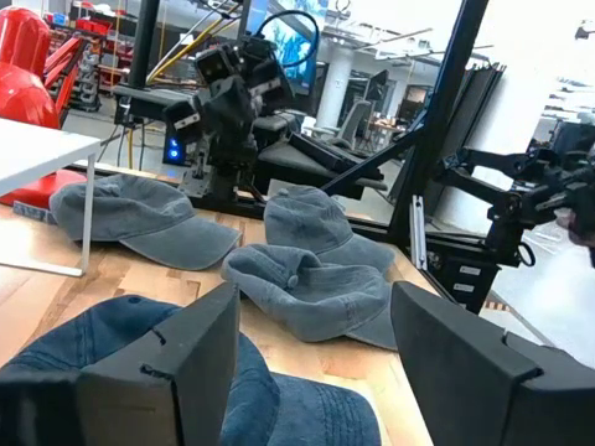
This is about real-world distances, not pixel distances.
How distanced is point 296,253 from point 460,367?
45.2 cm

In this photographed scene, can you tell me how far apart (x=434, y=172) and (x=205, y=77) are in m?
0.55

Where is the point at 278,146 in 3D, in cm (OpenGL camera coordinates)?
(-6.3, 24.5, -129.4)

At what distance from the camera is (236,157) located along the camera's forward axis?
0.75 meters

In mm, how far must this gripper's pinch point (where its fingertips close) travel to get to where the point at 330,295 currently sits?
401

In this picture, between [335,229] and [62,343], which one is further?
[335,229]

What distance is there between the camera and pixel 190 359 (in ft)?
0.22

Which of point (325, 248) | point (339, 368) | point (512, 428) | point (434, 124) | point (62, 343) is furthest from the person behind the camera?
point (434, 124)

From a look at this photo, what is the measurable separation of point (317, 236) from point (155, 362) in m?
0.56

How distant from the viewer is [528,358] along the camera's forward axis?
66 mm

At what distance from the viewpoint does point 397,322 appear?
10.3cm

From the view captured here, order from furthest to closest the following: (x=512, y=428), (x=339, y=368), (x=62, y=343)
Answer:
(x=339, y=368) → (x=62, y=343) → (x=512, y=428)

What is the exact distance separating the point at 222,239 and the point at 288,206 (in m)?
0.12

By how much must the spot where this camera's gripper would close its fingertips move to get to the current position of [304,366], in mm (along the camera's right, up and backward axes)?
(2, -129, -308)

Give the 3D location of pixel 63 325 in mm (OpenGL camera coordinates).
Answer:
(-179, -78, -297)

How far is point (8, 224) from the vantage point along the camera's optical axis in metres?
0.53

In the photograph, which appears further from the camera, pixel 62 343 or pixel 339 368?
pixel 339 368

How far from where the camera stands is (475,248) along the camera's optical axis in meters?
0.96

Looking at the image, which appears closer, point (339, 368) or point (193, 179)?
point (339, 368)

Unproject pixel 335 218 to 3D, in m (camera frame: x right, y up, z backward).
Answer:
(0.061, 0.007, -0.658)

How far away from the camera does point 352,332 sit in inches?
18.76

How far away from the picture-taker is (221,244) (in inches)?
22.83

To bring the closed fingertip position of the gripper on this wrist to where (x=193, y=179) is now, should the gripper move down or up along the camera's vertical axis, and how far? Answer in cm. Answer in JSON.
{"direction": "up", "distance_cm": 11.2}

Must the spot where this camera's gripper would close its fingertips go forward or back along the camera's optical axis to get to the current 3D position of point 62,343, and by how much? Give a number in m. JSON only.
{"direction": "forward", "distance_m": 0.174}

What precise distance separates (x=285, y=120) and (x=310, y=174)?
30.9cm

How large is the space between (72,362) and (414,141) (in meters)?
0.77

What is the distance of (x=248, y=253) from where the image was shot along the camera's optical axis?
0.49m
